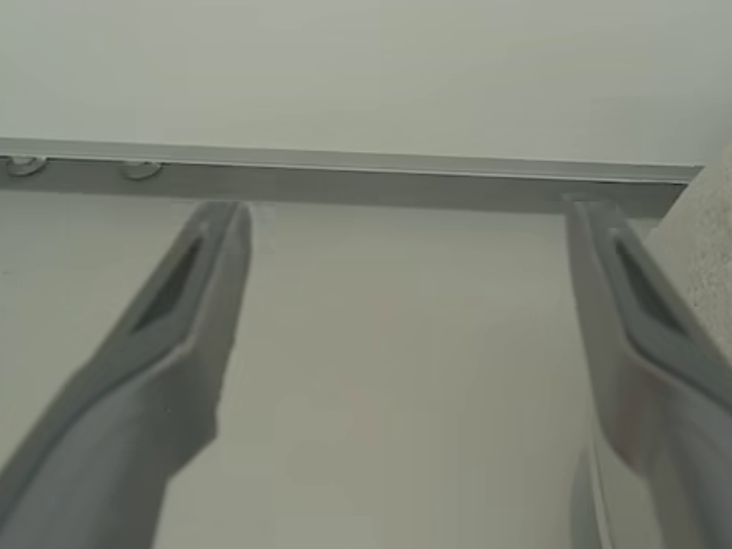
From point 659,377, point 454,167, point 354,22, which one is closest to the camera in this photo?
point 659,377

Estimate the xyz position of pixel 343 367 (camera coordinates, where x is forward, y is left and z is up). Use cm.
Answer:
(62.0, 1.7, -6.9)

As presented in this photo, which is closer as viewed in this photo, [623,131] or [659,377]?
[659,377]

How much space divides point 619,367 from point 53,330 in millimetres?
626

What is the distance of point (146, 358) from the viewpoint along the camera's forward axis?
0.276 ft

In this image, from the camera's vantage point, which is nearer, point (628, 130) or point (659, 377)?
point (659, 377)

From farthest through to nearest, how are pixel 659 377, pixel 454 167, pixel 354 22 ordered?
1. pixel 454 167
2. pixel 354 22
3. pixel 659 377

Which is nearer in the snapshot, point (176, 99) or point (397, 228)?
point (176, 99)

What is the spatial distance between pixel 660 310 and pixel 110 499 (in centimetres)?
5.8

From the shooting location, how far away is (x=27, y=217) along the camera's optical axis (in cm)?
73.5

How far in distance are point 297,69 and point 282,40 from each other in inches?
1.12

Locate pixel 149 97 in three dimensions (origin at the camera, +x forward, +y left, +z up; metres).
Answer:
(0.640, 0.175, 0.144)

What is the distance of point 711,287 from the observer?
30.6 centimetres

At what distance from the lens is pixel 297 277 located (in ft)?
2.237

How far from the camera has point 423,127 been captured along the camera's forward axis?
0.643 metres

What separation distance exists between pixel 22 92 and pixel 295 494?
38.7cm

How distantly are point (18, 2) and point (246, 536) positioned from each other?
415mm

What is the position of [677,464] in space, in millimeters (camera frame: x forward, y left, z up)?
(75, -28, -17)

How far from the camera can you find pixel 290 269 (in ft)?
2.253

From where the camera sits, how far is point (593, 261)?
95mm

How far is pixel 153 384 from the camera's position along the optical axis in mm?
82

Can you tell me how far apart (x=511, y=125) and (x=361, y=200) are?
0.560 ft

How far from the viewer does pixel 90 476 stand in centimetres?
7.4
